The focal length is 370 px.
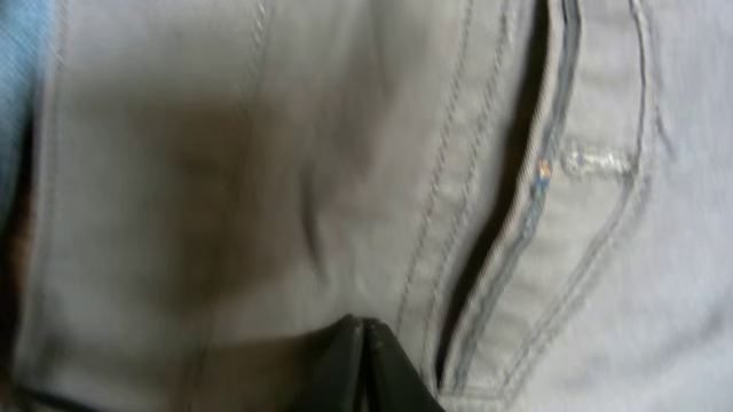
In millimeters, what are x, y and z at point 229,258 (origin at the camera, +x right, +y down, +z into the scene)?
(-36, 13, 96)

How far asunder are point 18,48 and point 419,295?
0.115 meters

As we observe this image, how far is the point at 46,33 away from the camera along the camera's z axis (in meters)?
0.087

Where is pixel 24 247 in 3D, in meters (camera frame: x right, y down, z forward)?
(-0.083, 0.010, 0.089)

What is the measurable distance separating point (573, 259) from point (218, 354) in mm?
103

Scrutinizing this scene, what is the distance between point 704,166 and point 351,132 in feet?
0.351

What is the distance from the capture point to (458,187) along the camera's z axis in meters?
0.102

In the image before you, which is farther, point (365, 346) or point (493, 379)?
point (493, 379)

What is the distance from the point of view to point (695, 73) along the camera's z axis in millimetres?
108

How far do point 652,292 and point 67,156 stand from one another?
0.166 metres

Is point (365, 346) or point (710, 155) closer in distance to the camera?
point (365, 346)

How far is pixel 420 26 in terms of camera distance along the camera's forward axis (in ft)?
0.321

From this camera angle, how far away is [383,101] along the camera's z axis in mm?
98

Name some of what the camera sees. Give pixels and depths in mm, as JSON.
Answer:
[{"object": "grey cloth", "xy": [229, 172], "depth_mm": 95}, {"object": "pocket slit", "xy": [504, 218], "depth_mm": 104}]

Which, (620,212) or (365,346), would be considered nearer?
(365,346)

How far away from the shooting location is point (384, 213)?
10.0 cm

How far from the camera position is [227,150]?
0.094 m

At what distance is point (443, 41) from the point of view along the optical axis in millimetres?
99
